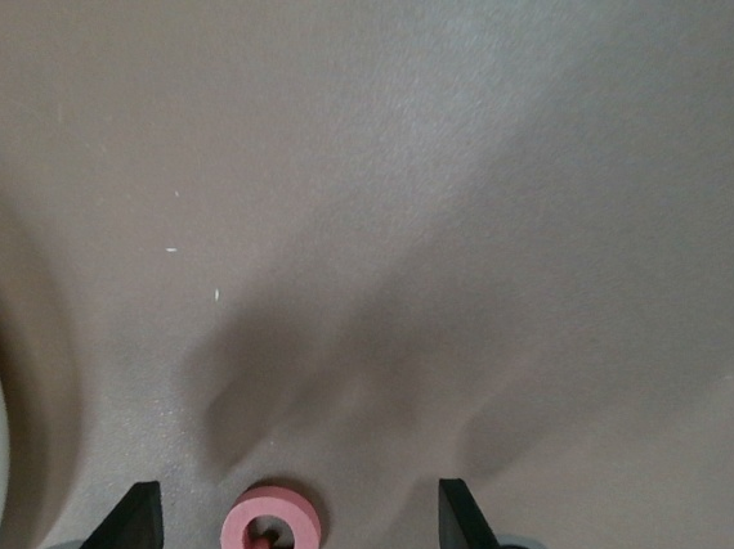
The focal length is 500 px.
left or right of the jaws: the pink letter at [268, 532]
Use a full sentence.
To line up with the pink letter at [268, 532], the gripper must shift left.
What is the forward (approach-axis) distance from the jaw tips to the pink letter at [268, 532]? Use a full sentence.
Depth-wise, along the approach, the pink letter at [268, 532] lies in front of the fingers by 7 millimeters.
